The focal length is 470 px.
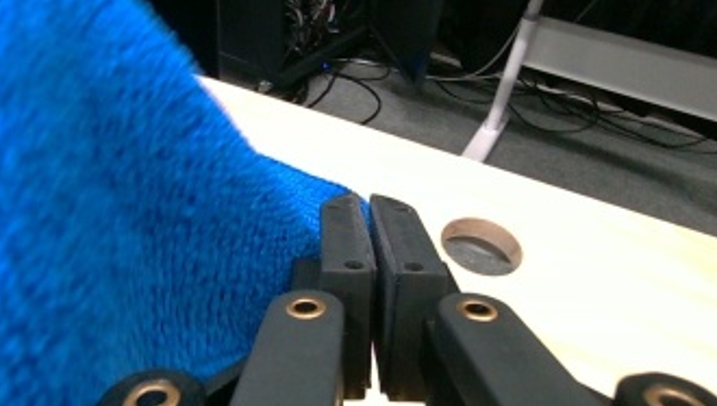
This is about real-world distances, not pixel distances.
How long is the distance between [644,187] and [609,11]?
597mm

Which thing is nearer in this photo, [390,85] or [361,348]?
[361,348]

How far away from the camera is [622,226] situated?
320 mm

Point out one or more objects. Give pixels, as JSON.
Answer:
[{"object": "towel", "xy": [29, 209]}]

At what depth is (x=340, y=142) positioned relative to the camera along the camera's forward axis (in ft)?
1.19

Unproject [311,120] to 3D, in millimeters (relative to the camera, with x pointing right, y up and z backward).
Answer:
(-38, 66, -380)

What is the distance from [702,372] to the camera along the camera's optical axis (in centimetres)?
24.2

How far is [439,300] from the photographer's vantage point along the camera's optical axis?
0.07m

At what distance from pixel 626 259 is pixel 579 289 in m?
0.05

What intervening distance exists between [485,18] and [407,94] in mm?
389

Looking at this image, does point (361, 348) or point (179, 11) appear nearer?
point (361, 348)

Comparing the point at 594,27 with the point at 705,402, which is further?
the point at 594,27

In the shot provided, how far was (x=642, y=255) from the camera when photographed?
301mm

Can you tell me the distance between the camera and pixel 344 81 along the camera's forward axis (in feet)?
5.85

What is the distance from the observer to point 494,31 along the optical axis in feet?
5.80

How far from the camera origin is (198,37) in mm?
1372

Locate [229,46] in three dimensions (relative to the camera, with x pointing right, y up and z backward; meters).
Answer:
(-0.419, 0.504, -1.512)
